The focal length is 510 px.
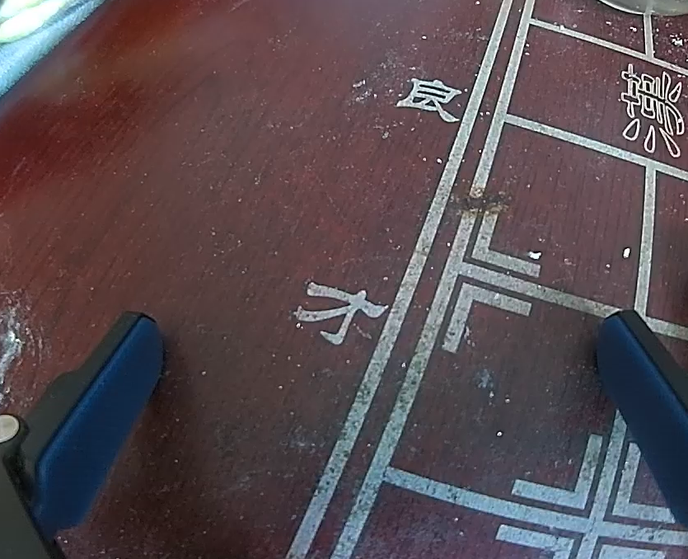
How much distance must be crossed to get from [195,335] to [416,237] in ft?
0.185

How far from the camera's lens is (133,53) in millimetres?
152

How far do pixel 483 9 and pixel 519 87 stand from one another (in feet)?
0.128

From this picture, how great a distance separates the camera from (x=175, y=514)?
3.73 inches

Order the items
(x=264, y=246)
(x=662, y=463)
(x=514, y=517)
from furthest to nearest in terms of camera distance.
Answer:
(x=264, y=246) > (x=514, y=517) > (x=662, y=463)

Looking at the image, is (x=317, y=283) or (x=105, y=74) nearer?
(x=317, y=283)

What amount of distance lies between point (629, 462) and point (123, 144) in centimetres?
15.6

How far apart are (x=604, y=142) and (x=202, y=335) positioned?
0.386 ft

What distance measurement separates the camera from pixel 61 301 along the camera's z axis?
116 millimetres

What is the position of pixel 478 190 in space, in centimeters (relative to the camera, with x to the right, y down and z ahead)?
(3.4, -2.2, 12.2)

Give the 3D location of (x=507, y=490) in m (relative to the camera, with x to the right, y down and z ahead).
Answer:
(0.032, 0.045, 0.093)

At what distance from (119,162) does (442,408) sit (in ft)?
0.356

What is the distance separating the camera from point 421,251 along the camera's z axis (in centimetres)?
11.7

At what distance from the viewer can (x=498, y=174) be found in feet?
0.405

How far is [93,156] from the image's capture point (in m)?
0.134

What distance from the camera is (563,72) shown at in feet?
0.447

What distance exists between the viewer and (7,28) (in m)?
0.141

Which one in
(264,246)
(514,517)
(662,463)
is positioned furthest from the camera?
(264,246)

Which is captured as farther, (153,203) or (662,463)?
(153,203)

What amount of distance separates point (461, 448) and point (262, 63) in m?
0.123

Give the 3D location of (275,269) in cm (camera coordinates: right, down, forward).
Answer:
(-1.6, -0.2, 11.7)

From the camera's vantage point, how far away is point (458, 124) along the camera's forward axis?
13.1cm
